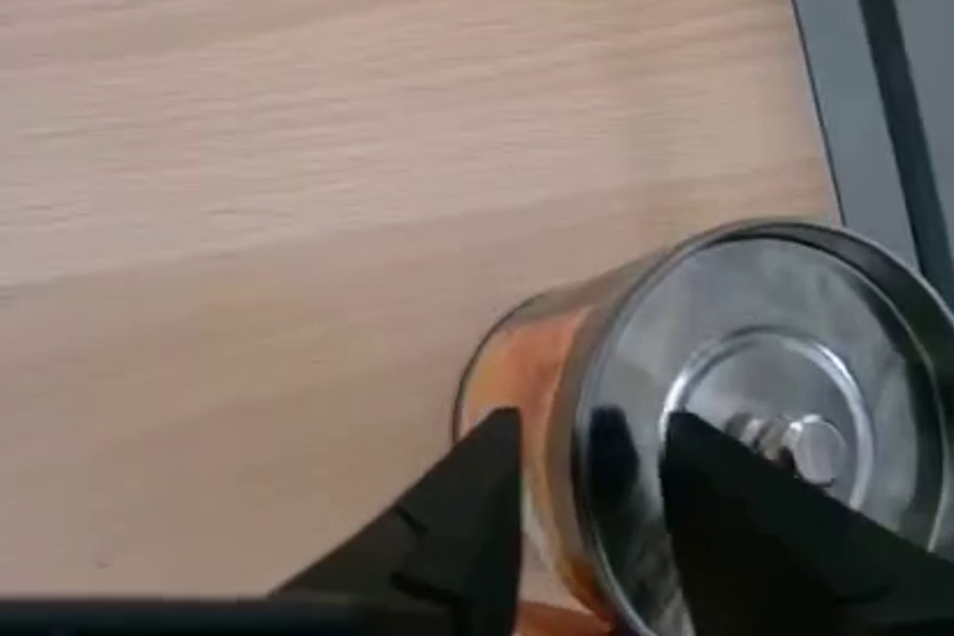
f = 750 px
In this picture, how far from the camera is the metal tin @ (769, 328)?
4.4 inches.
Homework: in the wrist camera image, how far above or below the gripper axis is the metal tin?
Up 0.6 inches.
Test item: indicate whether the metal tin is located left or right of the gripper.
Right.
